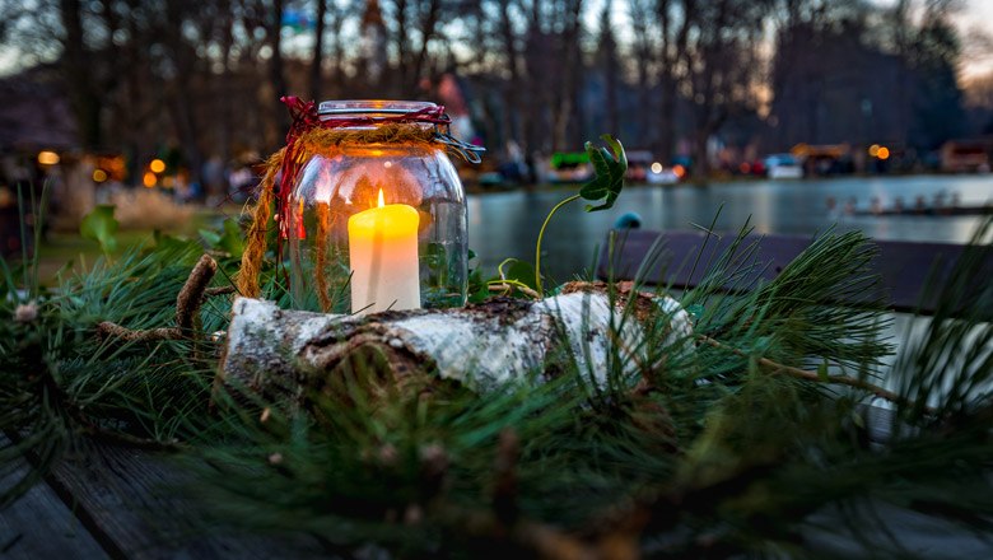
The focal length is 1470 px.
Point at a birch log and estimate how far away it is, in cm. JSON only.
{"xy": [447, 340], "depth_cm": 98.5}
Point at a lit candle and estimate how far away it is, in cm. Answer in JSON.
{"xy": [385, 259], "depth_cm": 122.6}
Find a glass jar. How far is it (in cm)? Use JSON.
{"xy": [376, 215], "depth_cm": 124.1}
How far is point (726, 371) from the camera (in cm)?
107.0
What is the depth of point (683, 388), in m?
1.001
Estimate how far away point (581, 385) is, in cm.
98.2
